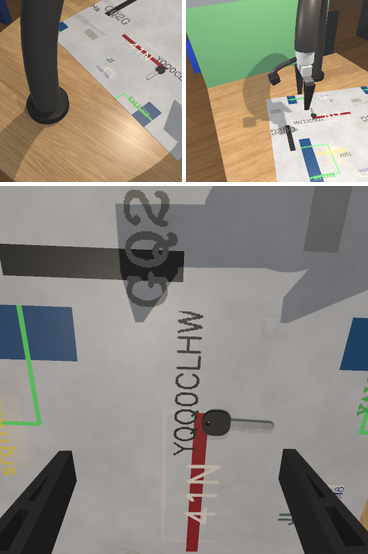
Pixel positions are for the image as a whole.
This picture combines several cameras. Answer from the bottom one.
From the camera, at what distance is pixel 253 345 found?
0.719ft

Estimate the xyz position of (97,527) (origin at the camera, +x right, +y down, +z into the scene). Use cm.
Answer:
(-7.6, 13.8, 29.0)

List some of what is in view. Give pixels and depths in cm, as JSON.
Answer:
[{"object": "key", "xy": [225, 422], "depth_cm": 24.1}]

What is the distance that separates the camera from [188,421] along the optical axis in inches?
9.60

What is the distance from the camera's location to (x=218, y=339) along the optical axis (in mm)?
217

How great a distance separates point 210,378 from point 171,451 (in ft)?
0.226

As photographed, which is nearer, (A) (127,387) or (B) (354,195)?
(B) (354,195)

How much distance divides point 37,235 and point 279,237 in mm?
138

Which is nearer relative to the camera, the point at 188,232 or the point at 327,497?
the point at 327,497

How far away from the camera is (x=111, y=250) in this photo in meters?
0.193

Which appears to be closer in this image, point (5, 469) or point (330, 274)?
point (330, 274)

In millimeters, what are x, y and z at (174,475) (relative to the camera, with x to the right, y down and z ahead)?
(-8, 84, 266)

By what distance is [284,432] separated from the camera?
0.817ft

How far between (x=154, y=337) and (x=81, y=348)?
1.95 inches

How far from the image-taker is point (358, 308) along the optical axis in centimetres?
20.9

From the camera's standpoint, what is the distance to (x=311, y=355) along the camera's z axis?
0.223m

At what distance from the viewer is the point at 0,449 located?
9.99 inches

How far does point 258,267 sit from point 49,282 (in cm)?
12.6
